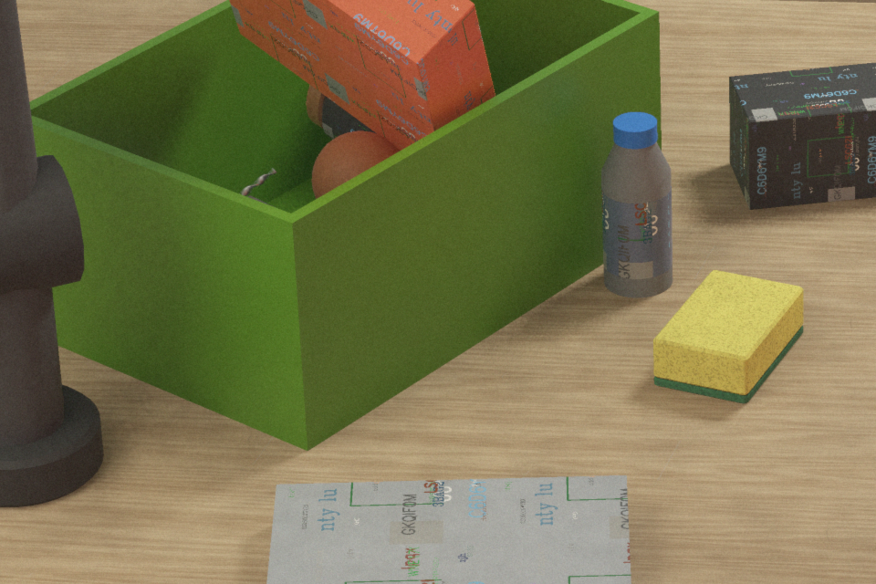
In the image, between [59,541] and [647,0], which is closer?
[59,541]

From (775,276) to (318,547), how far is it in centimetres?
47.9

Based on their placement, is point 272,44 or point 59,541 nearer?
point 59,541

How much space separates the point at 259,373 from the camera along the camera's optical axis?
2.67 m

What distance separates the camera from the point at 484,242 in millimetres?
2753

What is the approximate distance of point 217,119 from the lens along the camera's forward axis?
289.4 cm

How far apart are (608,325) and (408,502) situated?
0.961 ft

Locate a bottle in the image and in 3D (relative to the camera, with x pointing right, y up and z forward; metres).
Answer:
(636, 210), at (0.136, 0.056, 2.793)

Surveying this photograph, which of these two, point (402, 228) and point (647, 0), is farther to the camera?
point (647, 0)

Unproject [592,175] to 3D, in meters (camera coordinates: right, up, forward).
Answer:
(0.107, 0.081, 2.828)

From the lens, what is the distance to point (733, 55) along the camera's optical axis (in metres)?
3.15

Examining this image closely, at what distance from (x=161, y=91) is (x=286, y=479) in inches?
13.44

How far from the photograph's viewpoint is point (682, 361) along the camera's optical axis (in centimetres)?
270.2

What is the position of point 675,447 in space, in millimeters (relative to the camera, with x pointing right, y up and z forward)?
(155, -101, 2653)

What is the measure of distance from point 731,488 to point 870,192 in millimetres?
403

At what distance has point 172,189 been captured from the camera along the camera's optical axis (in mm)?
2651

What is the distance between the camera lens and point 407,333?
2.71 metres

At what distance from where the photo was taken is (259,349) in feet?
8.72
